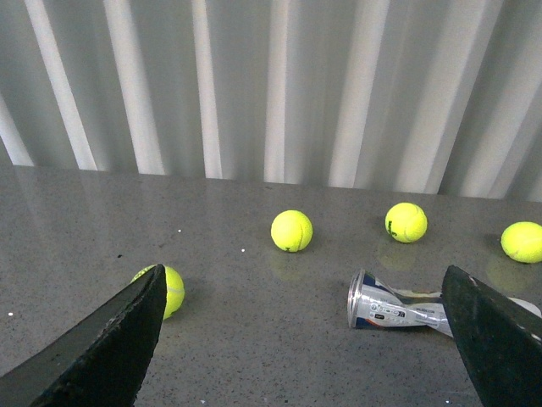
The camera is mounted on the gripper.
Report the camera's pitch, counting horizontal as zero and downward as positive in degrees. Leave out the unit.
30
